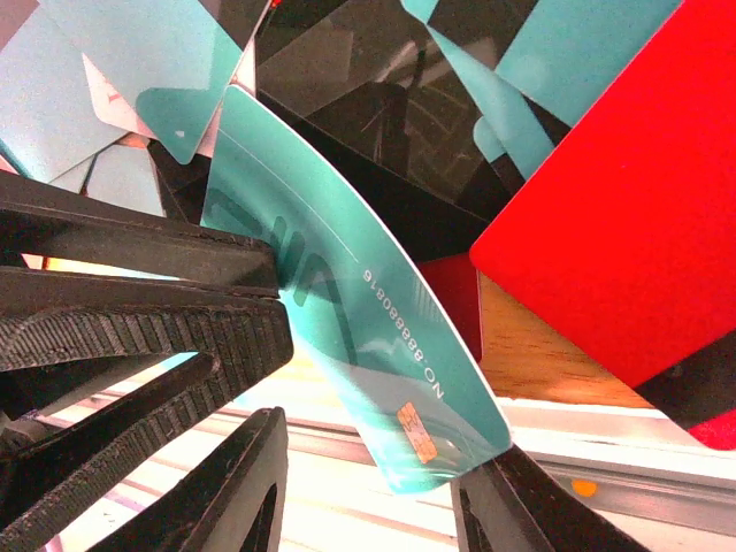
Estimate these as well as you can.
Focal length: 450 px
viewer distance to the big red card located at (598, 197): 0.066m
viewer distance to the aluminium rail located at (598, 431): 0.090m
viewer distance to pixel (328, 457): 0.144m
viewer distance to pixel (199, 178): 0.110m
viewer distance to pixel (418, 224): 0.085m
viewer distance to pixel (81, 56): 0.110m
